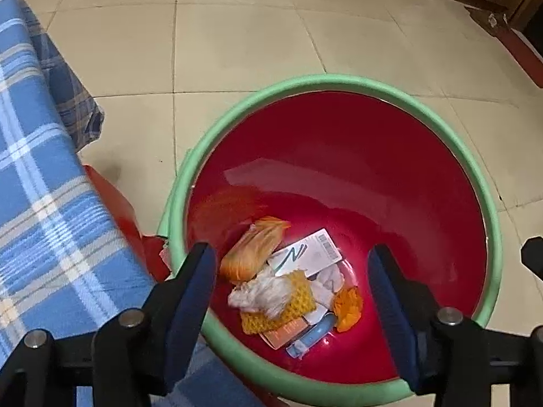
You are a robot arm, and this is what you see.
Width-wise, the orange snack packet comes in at 4 cm.
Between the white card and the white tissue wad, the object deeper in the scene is the white card.
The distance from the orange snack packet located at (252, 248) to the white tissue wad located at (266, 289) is 6 cm.
